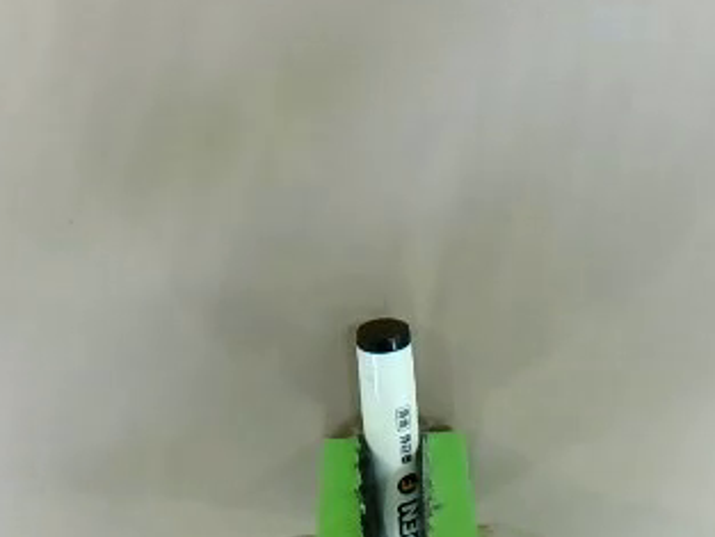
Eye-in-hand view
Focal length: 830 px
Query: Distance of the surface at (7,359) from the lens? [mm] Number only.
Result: 151
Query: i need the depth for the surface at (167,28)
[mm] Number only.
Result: 132
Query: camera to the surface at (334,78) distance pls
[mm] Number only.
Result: 135
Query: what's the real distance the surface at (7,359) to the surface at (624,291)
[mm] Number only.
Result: 118
